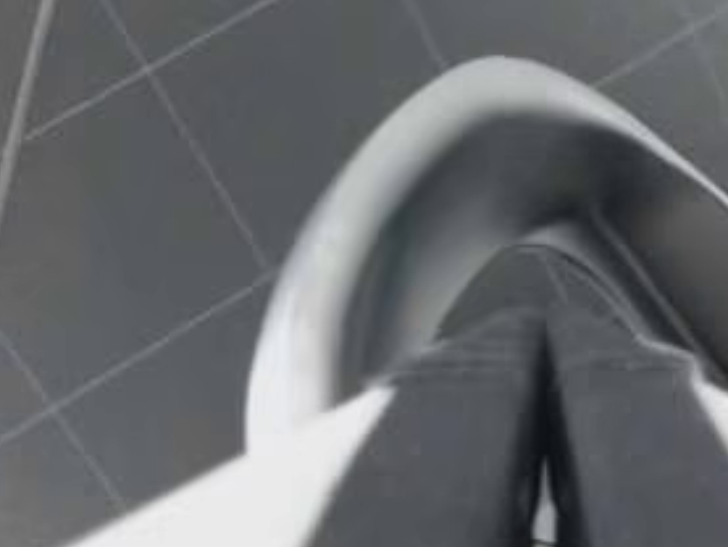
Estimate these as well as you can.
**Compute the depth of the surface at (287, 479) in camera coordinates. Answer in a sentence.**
The estimated depth of the surface at (287, 479) from the camera is 3.3in.

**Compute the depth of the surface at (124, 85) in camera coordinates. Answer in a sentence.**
The estimated depth of the surface at (124, 85) from the camera is 12.1in.

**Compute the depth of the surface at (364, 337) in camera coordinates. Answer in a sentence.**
The estimated depth of the surface at (364, 337) from the camera is 6.3in.

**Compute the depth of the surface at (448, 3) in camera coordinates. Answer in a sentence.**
The estimated depth of the surface at (448, 3) from the camera is 12.4in.

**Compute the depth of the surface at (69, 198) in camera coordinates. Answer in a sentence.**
The estimated depth of the surface at (69, 198) from the camera is 12.2in.

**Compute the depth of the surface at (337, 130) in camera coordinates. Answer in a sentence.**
The estimated depth of the surface at (337, 130) from the camera is 12.5in.

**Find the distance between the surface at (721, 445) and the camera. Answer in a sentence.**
The range from the camera to the surface at (721, 445) is 3.4in.

